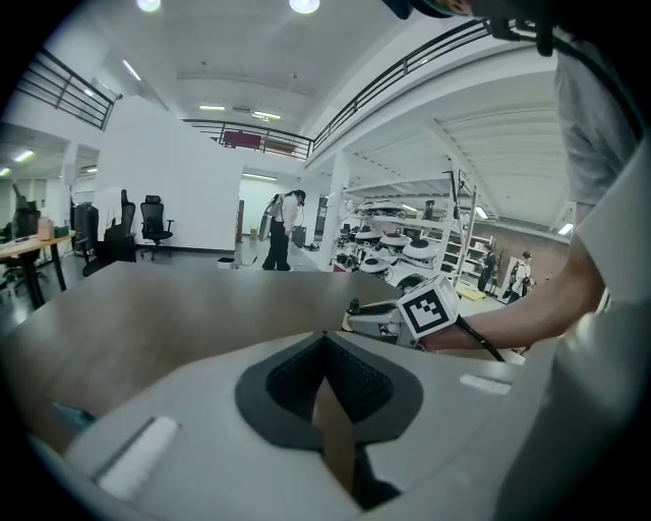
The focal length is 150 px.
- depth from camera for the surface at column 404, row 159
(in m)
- Estimated at 2.62 m.
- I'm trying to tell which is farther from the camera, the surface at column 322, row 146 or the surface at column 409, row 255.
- Looks like the surface at column 322, row 146.
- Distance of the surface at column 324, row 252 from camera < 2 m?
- no
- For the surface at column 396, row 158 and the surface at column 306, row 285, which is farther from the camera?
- The surface at column 396, row 158 is deeper.
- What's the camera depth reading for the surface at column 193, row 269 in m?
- The camera is 0.46 m from the surface at column 193, row 269.
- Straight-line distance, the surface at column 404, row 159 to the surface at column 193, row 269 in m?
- Around 3.67 m, point to point.
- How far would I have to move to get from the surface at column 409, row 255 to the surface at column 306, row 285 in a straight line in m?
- Best guess: 1.14 m.
